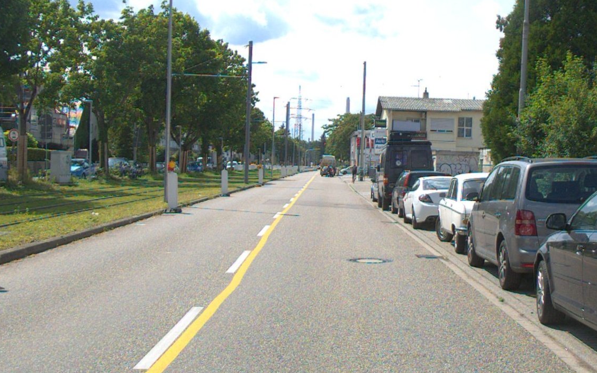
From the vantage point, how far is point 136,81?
5854 cm

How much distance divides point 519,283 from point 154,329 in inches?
185

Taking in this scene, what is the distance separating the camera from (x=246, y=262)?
1392 centimetres

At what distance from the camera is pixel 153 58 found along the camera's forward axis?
2268 inches

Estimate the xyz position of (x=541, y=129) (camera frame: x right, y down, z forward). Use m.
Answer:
(10.38, -2.29, 35.82)

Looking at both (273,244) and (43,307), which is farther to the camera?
(273,244)

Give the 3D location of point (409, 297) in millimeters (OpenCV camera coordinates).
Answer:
(1344, 1279, 10303)

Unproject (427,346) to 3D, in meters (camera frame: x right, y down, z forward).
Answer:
(1.13, 1.34, 7.49)

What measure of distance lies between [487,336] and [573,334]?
829 millimetres

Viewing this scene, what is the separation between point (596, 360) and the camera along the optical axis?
6.88m

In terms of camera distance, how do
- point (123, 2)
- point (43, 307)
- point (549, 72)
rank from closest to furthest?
1. point (43, 307)
2. point (549, 72)
3. point (123, 2)

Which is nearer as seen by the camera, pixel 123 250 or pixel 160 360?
pixel 160 360

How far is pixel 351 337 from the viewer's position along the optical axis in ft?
25.9

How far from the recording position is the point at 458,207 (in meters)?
15.5

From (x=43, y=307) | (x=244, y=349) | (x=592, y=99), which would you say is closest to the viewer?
(x=244, y=349)

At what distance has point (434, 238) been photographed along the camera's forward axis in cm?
1896

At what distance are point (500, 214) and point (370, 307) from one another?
256 centimetres

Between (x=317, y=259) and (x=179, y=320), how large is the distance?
578cm

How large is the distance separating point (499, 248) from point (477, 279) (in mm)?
878

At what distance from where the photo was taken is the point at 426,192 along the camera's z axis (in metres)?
21.6

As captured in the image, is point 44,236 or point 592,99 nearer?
point 44,236

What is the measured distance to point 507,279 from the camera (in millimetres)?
10799

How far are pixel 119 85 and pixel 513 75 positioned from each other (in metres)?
26.3
